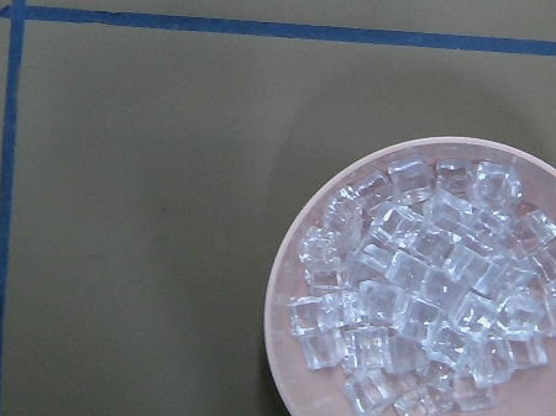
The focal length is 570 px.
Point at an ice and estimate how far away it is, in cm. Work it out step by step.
Position in the image: (324, 347)
Endpoints: (302, 353), (344, 346)
Span in pixels = sqrt((344 - 302)^2 + (353 - 346)^2) = 43 px
Actual span: about 2.7 cm
Distance from the camera = focal length * actual span / span in pixels = 570 * 2.7 / 43 = 35.8 cm
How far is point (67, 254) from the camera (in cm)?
41.4
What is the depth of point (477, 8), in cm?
40.1
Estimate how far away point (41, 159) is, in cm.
41.2
